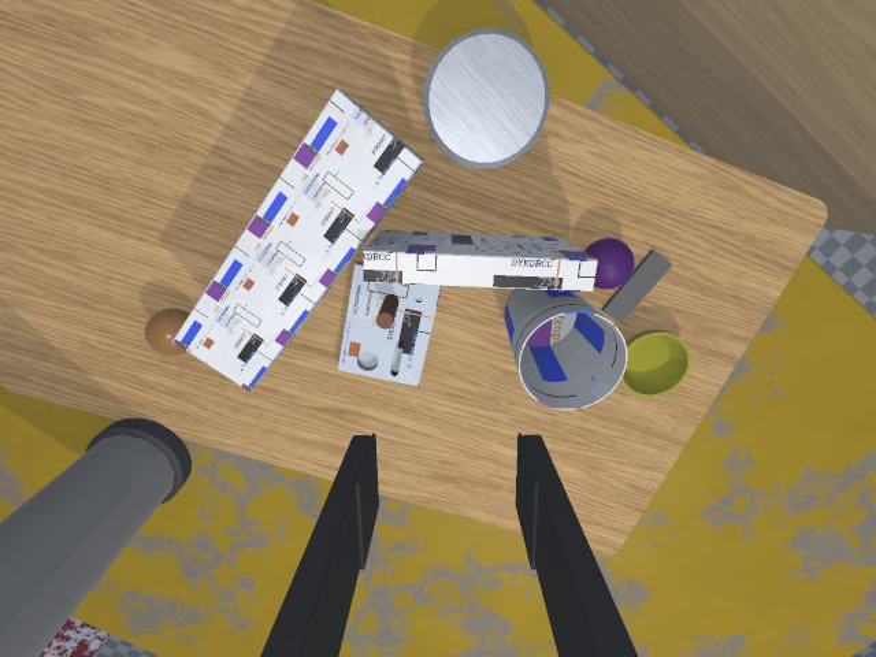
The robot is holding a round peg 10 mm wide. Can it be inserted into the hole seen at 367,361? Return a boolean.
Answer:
True
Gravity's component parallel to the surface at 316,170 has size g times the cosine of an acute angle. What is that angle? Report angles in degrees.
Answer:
Around 90°
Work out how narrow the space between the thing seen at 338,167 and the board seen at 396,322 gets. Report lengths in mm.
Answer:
Around 4 mm
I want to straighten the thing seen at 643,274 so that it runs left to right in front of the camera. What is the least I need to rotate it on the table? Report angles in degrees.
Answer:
Around 56°
